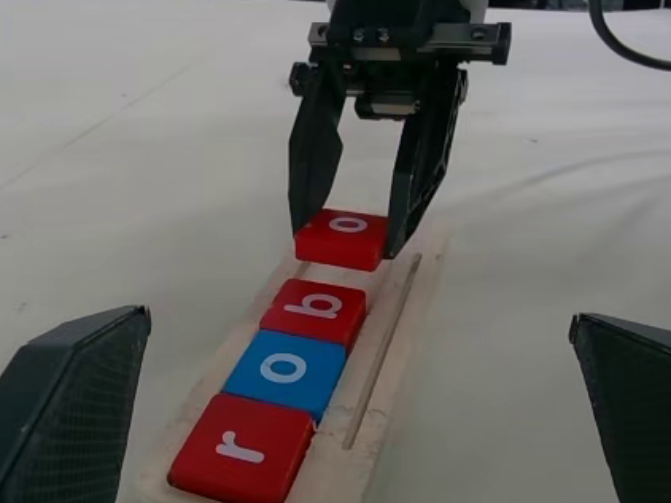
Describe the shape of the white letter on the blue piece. It is a rounded ring, like the letter "o".
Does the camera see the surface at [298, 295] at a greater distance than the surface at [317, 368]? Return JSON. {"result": true}
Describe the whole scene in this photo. A black robotic gripper holds a red piece marked with a white letter "o" above a pale wooden holder on a whitish surface. Three more lettered pieces, two red and one blue, sit in a row on the holder. Dark gripper fingers are also visible at the left and right edges of the photo.
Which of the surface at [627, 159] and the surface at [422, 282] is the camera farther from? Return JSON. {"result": "surface at [627, 159]"}
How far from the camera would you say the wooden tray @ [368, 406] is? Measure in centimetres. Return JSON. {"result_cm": 19.1}
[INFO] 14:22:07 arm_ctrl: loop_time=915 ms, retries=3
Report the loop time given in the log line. The loop time is 915 ms.
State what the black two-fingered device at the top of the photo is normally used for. Gripping and moving objects
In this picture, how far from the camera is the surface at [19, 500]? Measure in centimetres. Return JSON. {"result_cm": 5.8}
